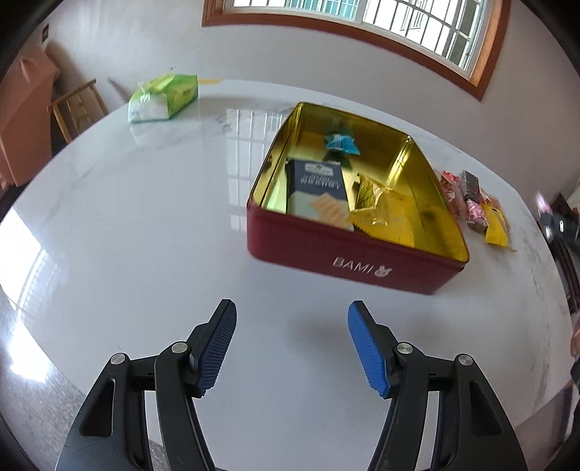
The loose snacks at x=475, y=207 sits twenty-four centimetres from the camera.
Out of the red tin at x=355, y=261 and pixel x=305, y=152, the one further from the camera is pixel x=305, y=152.
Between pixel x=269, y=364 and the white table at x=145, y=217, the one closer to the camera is pixel x=269, y=364.
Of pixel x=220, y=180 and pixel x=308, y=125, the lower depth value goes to pixel x=220, y=180.
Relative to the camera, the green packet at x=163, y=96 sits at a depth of twenty-seven centimetres.
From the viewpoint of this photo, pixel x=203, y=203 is nineteen centimetres away.
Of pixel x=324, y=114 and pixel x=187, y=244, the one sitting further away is pixel x=324, y=114.
